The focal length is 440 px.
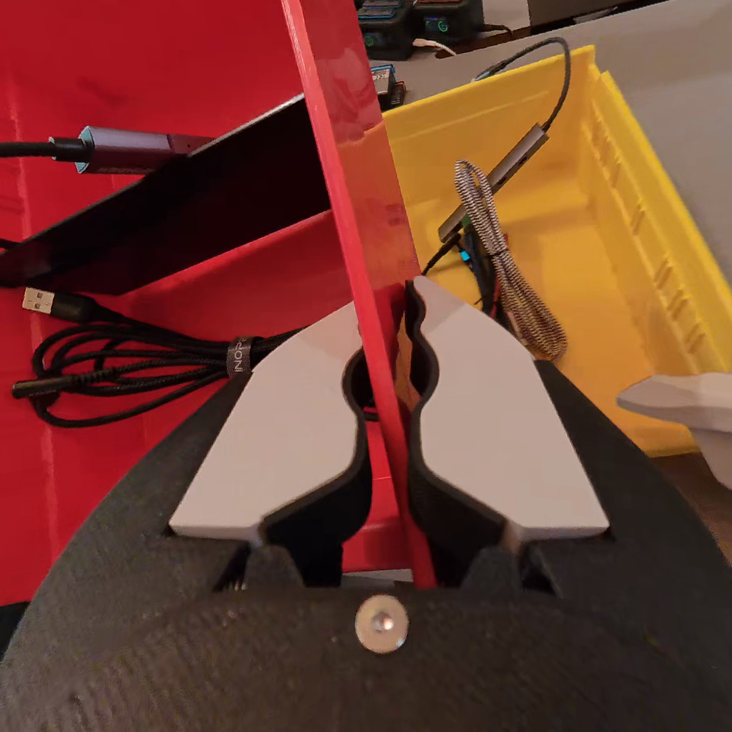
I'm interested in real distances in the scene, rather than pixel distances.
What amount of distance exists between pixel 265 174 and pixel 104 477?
0.603 feet

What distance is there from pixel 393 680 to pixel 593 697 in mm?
20

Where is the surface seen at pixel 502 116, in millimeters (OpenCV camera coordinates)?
(116, -213, 345)

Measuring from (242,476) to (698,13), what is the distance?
0.630 meters

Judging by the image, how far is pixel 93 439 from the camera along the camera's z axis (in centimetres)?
24.7

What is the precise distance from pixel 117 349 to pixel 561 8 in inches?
24.11

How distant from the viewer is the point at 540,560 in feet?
0.202

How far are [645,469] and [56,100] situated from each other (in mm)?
342

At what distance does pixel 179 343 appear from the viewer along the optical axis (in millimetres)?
224

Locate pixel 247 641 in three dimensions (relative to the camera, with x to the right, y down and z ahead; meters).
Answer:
(-0.013, 0.030, 0.053)

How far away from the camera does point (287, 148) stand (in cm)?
15.4

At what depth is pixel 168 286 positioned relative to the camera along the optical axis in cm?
25.1

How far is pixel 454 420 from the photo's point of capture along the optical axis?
0.269ft

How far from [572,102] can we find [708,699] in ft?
1.317

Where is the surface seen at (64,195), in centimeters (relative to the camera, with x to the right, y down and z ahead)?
(-17.4, -10.1, 25.5)

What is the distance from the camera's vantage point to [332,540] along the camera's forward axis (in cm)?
7.9

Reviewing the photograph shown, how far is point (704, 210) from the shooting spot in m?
0.332

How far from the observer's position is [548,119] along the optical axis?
12.91 inches
